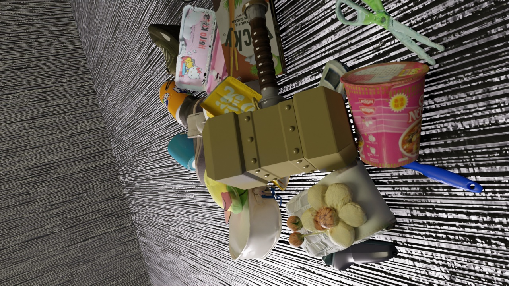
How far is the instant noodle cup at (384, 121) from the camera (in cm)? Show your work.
Edges: (386, 63), (386, 168)
True size parallel to the image plane ≈ 12.7 cm
Size in pixels = 168 - 63 = 105 px
Focal length ≈ 360 px
Distance = focal length × true size / size in pixels = 360 × 12.7 / 105 = 43.5 cm
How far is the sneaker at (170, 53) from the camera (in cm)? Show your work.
Edges: (159, 24), (195, 91)
True size parallel to the image plane ≈ 19.3 cm
Size in pixels = √((195 - 159)² + (91 - 24)²) = 76 px
Distance = focal length × true size / size in pixels = 360 × 19.3 / 76 = 91.4 cm
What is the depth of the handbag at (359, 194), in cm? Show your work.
Edges: (302, 248), (390, 209)
True size parallel to the image plane ≈ 14.6 cm
Size in pixels = √((390 - 302)² + (248 - 209)²) = 96 px
Distance = focal length × true size / size in pixels = 360 × 14.6 / 96 = 54.8 cm
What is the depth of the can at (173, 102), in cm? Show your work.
Edges: (165, 81), (183, 124)
True size parallel to the image plane ≈ 13.3 cm
Size in pixels = √((183 - 165)² + (124 - 81)²) = 47 px
Distance = focal length × true size / size in pixels = 360 × 13.3 / 47 = 101.9 cm
